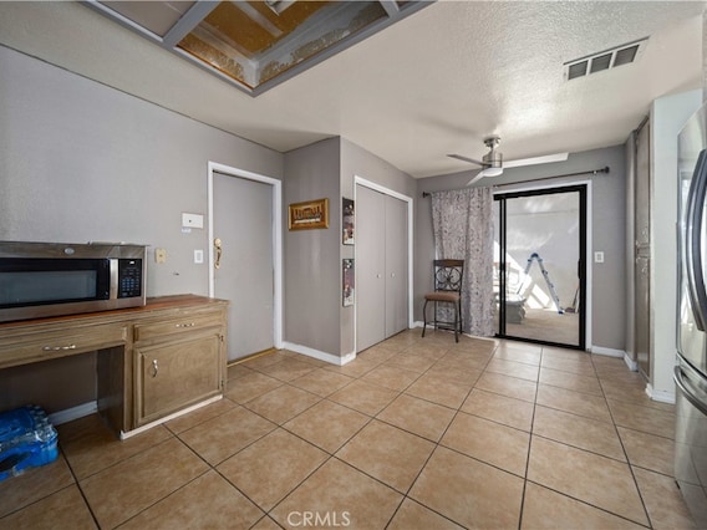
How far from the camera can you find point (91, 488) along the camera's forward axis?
55.9 inches

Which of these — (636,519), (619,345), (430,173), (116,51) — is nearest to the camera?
(636,519)

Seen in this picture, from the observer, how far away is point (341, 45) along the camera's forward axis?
1.68 meters

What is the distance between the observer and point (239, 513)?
1.30 m

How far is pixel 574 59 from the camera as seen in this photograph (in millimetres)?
1851

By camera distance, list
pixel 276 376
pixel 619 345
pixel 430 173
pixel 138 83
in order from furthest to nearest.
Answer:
pixel 430 173, pixel 619 345, pixel 276 376, pixel 138 83

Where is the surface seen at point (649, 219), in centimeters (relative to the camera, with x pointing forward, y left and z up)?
(246, -252, 39)

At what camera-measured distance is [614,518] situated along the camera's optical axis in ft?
4.23

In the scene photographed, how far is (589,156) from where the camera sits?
136 inches

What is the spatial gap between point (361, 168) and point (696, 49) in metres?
2.59

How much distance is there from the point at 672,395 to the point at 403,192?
346cm

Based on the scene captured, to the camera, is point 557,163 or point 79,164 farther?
point 557,163

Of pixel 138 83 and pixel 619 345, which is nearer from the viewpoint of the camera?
pixel 138 83

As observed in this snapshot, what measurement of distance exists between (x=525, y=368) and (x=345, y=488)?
240cm

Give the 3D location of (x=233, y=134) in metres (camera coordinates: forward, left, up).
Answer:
(2.97, 1.28, 1.38)

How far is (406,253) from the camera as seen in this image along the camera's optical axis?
15.0 ft

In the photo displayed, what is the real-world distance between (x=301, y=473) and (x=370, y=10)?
8.48 feet

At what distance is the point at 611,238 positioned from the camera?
3366 mm

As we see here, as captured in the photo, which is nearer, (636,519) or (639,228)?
(636,519)

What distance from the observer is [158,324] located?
1.90 m

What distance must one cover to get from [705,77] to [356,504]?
2756mm

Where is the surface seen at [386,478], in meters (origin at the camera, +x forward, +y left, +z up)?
(1.51, -0.17, -1.14)

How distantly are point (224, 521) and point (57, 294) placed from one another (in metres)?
1.57
